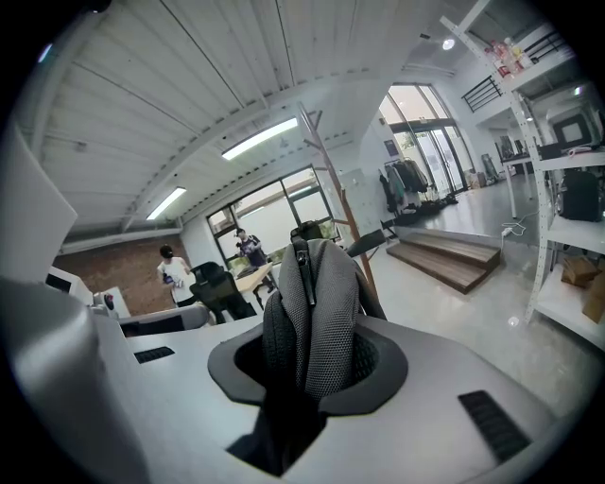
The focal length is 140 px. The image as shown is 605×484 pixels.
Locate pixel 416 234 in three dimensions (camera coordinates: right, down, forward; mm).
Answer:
(1976, -123, 2308)

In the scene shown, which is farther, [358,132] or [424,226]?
[358,132]

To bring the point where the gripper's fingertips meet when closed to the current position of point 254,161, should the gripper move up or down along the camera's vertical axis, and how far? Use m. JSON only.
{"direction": "up", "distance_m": 1.841}

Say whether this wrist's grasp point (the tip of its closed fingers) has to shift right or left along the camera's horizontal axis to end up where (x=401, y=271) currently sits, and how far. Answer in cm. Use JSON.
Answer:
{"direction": "right", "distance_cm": 130.4}

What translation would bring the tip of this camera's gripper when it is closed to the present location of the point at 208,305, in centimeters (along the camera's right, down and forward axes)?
(-102.6, 59.9, 108.7)

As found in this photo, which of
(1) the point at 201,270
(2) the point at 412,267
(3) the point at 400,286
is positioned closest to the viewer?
(1) the point at 201,270

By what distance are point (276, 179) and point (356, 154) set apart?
7.108 ft

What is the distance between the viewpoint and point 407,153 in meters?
3.212

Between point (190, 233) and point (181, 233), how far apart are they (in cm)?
40.0

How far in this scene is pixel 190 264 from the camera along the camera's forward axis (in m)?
3.806

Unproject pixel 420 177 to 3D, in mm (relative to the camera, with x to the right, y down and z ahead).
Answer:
(2516, -1477, 2635)

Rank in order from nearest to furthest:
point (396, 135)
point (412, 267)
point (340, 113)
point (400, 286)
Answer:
point (400, 286) < point (412, 267) < point (340, 113) < point (396, 135)

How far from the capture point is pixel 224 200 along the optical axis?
3596 millimetres

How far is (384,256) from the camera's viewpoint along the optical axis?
8.303 feet

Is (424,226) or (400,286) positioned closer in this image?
(400,286)

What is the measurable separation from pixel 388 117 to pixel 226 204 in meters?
5.378

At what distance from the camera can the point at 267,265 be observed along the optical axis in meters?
2.133

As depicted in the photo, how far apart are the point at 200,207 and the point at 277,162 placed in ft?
8.309

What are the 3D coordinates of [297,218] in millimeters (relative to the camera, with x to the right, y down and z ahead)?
(-351, -609, 3785)

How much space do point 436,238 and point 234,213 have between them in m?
4.663

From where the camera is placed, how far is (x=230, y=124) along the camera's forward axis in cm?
137.7

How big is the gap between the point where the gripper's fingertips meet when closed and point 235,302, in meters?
1.469

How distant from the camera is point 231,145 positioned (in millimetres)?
1945

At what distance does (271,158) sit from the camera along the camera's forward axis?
300.4 cm

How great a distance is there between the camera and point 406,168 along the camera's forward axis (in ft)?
8.819

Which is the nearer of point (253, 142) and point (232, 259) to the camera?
point (253, 142)

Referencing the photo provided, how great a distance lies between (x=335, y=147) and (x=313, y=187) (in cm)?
114.3
